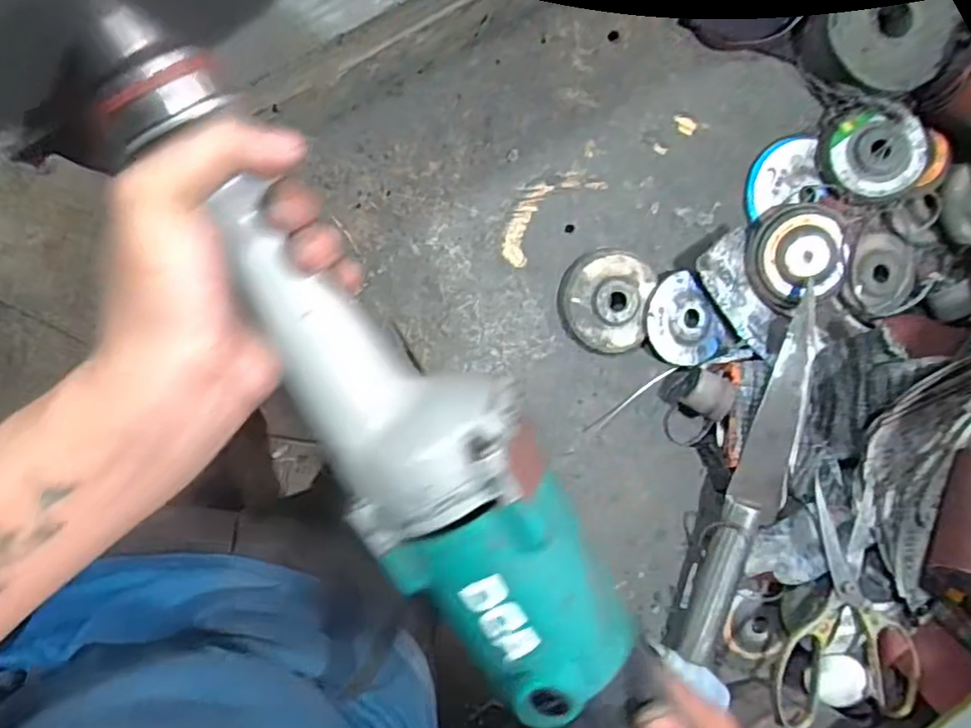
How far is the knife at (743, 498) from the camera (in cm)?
54.0
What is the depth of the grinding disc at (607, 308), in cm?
51.9
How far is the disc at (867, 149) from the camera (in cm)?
52.4
